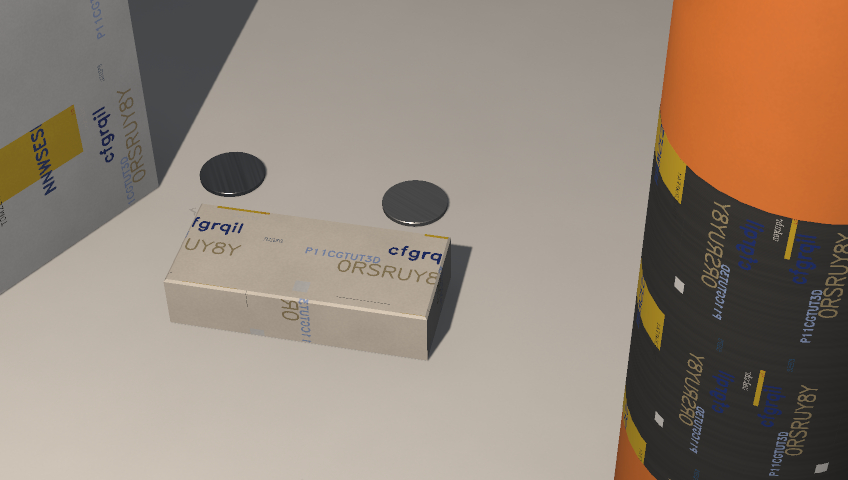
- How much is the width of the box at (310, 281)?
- 4.5 cm.
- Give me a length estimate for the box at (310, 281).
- 9.4 cm.
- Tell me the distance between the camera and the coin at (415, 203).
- 56.6 cm.
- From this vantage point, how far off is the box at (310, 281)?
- 50.8 cm.
